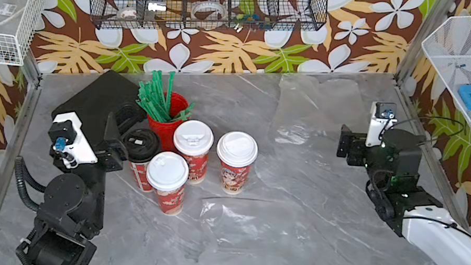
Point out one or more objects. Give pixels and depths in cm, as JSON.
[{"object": "red straw holder cup", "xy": [177, 102], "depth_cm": 98.1}, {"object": "black lid red cup", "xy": [139, 145], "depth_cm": 84.9}, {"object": "green wrapped straws bundle", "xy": [157, 102], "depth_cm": 97.0}]
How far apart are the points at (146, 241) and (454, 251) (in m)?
0.613
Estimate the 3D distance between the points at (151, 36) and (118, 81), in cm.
16.9
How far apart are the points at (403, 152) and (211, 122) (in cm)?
56.9
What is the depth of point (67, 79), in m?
1.231
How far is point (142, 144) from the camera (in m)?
0.849
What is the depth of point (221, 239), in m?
0.874
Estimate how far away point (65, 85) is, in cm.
121.3
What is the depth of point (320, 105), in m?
1.100
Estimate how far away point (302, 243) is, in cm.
89.2
